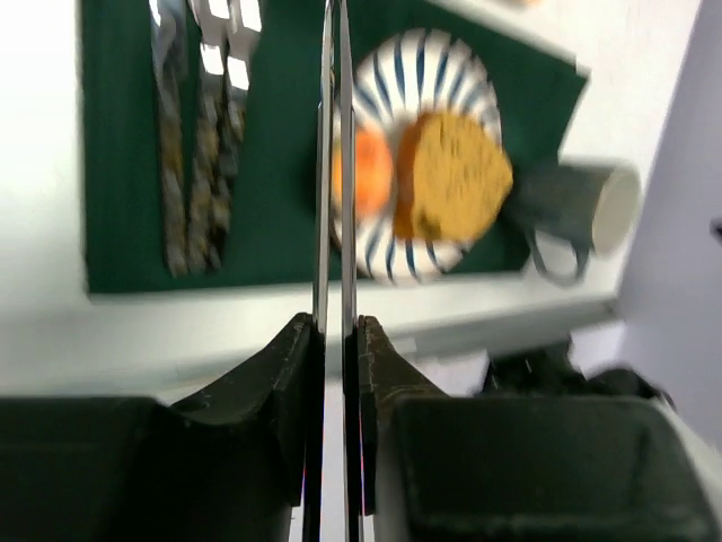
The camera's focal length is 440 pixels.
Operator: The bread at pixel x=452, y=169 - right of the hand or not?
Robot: Yes
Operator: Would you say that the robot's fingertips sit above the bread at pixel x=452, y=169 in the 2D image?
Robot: No
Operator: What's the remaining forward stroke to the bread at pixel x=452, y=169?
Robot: Roughly 196 mm
